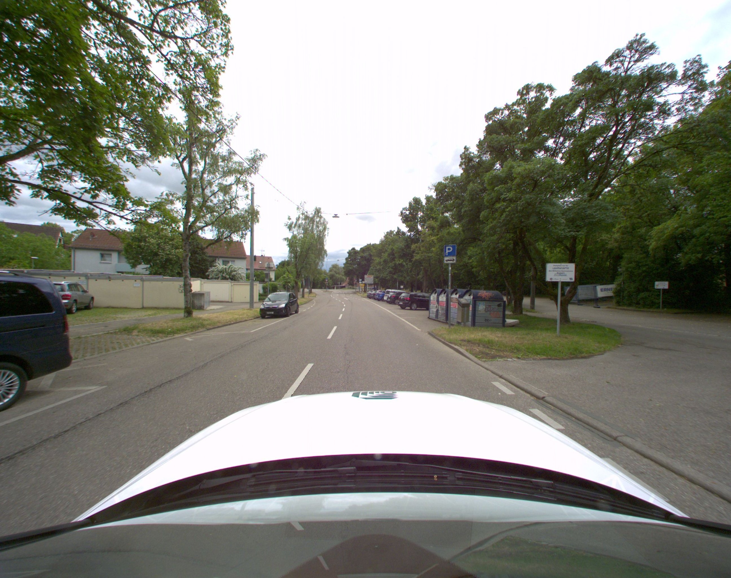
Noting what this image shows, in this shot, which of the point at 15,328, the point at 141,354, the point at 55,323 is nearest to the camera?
the point at 15,328

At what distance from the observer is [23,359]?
3985 mm

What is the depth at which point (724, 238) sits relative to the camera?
61.6ft

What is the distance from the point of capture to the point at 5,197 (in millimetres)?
6731

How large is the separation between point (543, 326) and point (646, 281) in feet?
59.0

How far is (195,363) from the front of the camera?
6.16 meters

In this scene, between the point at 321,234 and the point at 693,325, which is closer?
the point at 693,325

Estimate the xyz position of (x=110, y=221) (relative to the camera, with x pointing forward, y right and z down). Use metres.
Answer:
(9.24, -8.79, -2.20)

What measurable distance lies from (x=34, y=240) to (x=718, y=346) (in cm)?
7996

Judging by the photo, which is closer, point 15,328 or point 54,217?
point 15,328

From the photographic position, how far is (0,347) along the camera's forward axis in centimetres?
370

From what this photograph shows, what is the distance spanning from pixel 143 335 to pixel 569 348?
13544mm

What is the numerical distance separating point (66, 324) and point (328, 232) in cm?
3886

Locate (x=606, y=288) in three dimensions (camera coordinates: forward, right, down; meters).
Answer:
(24.82, 21.40, 0.13)

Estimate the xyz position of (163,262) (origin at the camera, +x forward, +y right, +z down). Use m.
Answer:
(33.06, -24.98, -2.98)

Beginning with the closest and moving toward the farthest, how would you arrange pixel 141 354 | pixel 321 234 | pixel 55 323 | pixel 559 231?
pixel 55 323 → pixel 141 354 → pixel 559 231 → pixel 321 234

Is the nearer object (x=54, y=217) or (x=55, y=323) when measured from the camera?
(x=55, y=323)

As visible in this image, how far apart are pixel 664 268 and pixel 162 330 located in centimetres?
3126

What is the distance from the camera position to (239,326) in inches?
520

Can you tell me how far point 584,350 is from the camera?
258 inches

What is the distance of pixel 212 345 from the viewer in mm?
8272

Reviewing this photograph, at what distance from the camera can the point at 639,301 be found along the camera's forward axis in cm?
2177

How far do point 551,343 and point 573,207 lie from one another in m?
5.46
